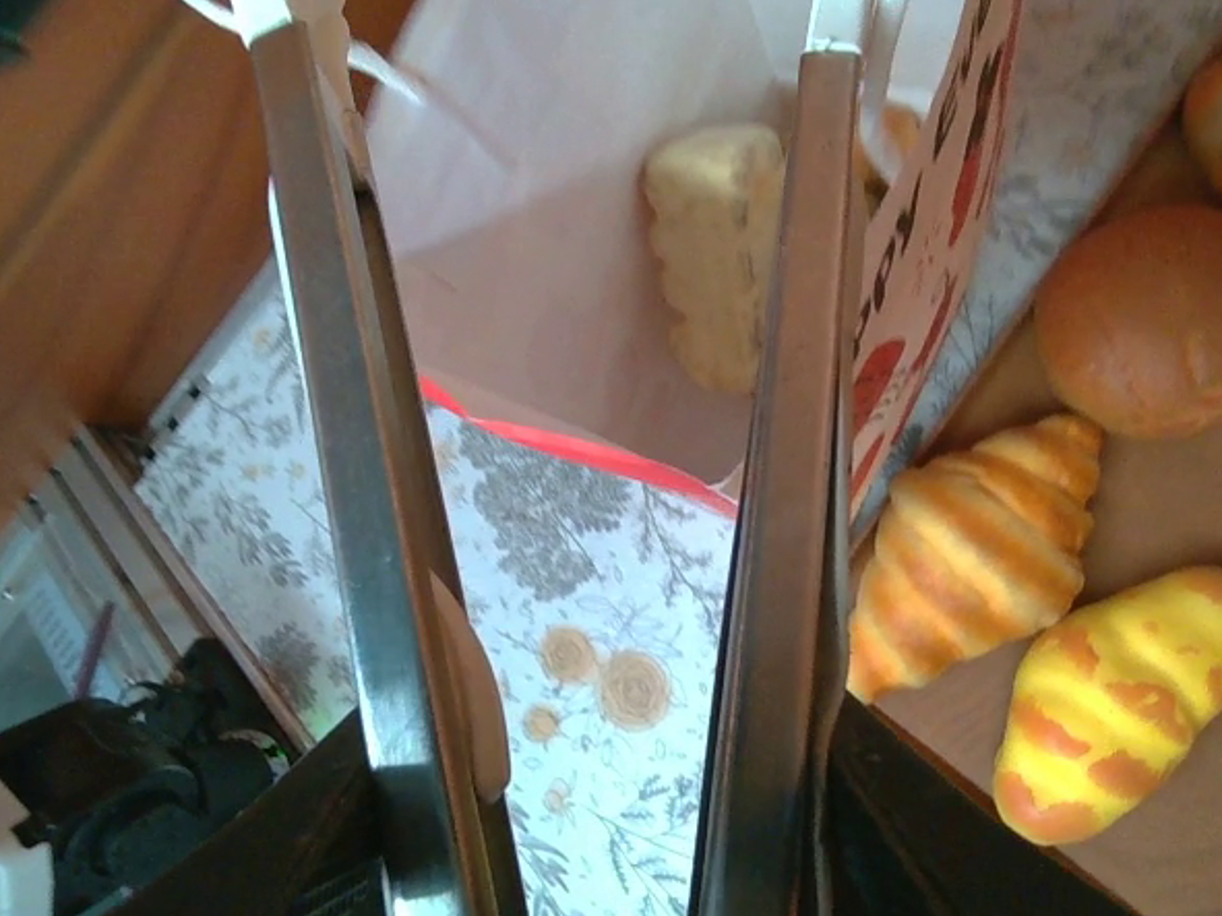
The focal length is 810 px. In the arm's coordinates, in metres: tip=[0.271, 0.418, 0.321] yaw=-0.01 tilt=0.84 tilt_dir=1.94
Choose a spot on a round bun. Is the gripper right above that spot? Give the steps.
Round bun: at (1150, 323)
Where the gripper would land: (603, 703)
Error right in the picture ≈ 0.127 m
Error up in the picture ≈ 0.131 m
Picture right, in the arm's axes = (cos(yaw), sin(yaw)) = (cos(-0.01), sin(-0.01)) = (1.000, -0.010)
Picture up, in the arm's axes = (-sin(yaw), cos(yaw)) = (0.010, 1.000)
Move = error right × picture right + error up × picture up = 0.127 × (1.000, -0.010) + 0.131 × (0.010, 1.000) = (0.128, 0.130) m
Target = tip + move = (0.271, 0.418) + (0.128, 0.130) = (0.399, 0.548) m
Distance to move = √(0.128² + 0.130²) = 0.182 m
Lined up (within 0.02 m)? 0.182 ≥ 0.02, so no
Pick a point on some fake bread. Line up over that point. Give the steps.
Fake bread: at (718, 253)
Where the gripper would land: (603, 703)
Error right in the picture ≈ -0.026 m (as if seen from straight overhead; perspective puts the point's pixel right of the landing spot)
Error up in the picture ≈ 0.164 m
Picture right, in the arm's axes = (cos(yaw), sin(yaw)) = (cos(-0.01), sin(-0.01)) = (1.000, -0.010)
Picture up, in the arm's axes = (-sin(yaw), cos(yaw)) = (0.010, 1.000)
Move = error right × picture right + error up × picture up = -0.026 × (1.000, -0.010) + 0.164 × (0.010, 1.000) = (-0.024, 0.164) m
Target = tip + move = (0.271, 0.418) + (-0.024, 0.164) = (0.247, 0.582) m
Distance to move = √((-0.024)² + 0.164²) = 0.166 m
Lined up already (within 0.02 m)? 0.166 ≥ 0.02, so no
